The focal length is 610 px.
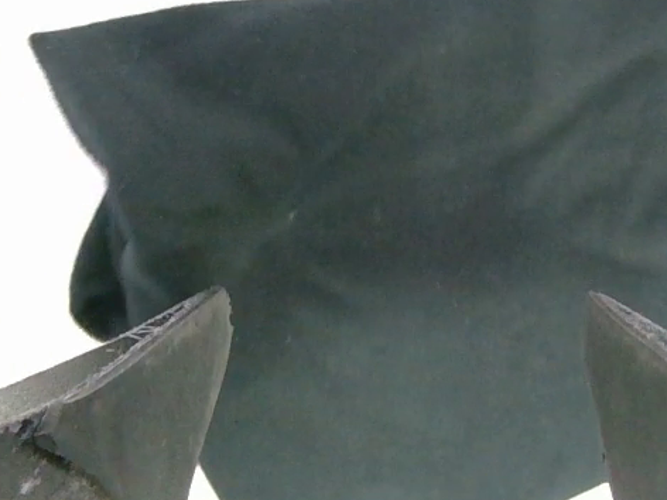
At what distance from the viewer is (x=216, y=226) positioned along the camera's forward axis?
0.572 ft

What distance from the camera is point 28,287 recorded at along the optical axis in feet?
0.58

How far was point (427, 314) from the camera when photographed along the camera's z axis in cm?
20.7

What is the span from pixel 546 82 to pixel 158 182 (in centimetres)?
12.2

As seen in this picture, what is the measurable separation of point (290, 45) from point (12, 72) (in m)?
0.07

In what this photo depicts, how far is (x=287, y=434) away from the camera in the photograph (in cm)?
20.0

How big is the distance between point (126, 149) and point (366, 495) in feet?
0.47

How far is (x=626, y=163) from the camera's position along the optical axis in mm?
210

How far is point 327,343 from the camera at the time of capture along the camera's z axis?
0.20 metres

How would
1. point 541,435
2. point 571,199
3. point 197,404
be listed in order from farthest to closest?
point 541,435
point 571,199
point 197,404

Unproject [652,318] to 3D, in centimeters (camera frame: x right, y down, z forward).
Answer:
(12.7, 2.8, 23.0)

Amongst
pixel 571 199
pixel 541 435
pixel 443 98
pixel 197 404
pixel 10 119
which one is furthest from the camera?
pixel 541 435

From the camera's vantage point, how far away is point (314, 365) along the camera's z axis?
0.649 ft

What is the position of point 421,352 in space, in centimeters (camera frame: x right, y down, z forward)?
(3.1, 3.5, 21.1)

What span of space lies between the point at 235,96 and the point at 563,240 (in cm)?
12.4

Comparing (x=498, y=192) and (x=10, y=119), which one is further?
(x=498, y=192)

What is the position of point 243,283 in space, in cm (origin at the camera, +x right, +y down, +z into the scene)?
(-2.6, 1.0, 18.5)

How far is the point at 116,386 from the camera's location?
95 mm

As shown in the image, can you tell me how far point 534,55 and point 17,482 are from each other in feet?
0.57

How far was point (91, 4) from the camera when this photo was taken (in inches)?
5.98

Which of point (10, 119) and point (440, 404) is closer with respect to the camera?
point (10, 119)

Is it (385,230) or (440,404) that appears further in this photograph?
(440,404)

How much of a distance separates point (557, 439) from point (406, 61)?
16.4cm
